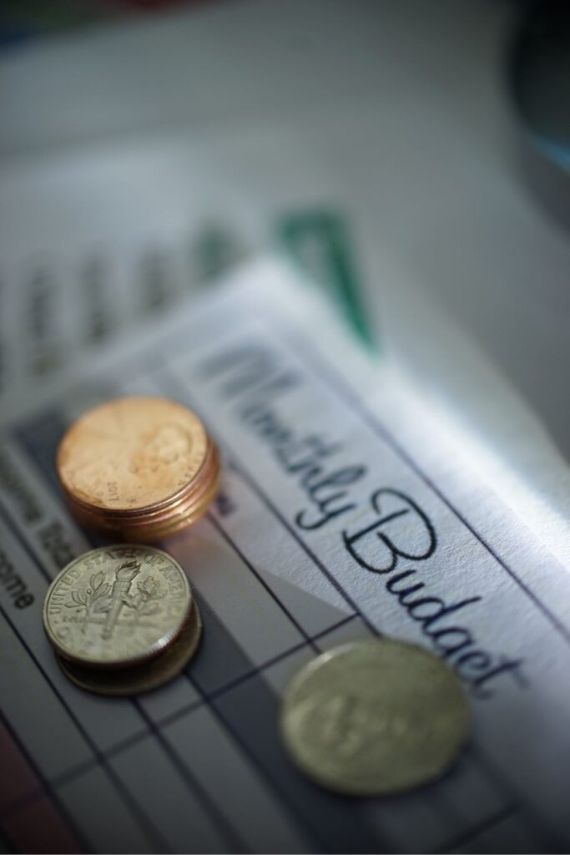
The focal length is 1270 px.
The tarnished silver coin at column 375, row 717 and the stack of penny at column 138, row 468 sit about 0.04 m from each other.
The segment joining pixel column 214, row 589 and pixel column 223, row 244 has a length of 0.07 m.
The image puts the stack of penny at column 138, row 468 at a depth of 0.16 m.
The tarnished silver coin at column 375, row 717 is at a depth of 0.14 m.
Comparing how far pixel column 223, row 244 and pixel column 214, row 589 are from the camera, the nearer is pixel column 214, row 589.
The z-distance from the camera to pixel column 308, row 610 is 0.15 m.
